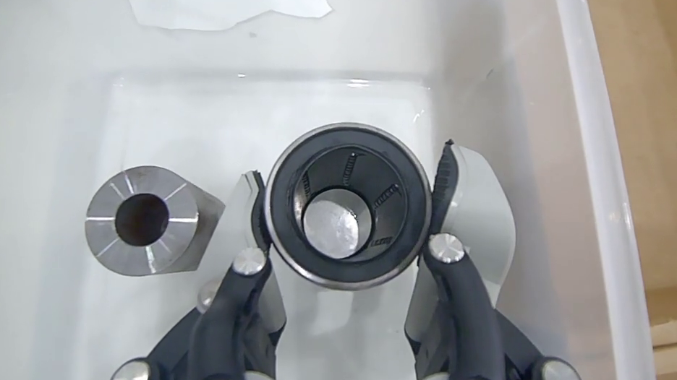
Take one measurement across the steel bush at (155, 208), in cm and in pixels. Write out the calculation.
Physical span ≈ 3.7 cm
Edges: (126, 274), (172, 172)
Span in pixels = √((172 − 126)² + (274 − 172)²) = 112 px
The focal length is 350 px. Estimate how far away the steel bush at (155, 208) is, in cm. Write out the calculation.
Distance from the camera = focal length × physical span ÷ span in pixels = 350 × 3.7 ÷ 112 = 11.6 cm
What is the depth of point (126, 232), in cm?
11.8
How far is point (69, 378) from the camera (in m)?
0.145
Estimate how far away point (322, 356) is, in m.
0.160
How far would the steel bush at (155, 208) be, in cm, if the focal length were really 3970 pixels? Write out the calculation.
Distance from the camera = focal length × physical span ÷ span in pixels = 3970 × 3.7 ÷ 112 = 131.2 cm
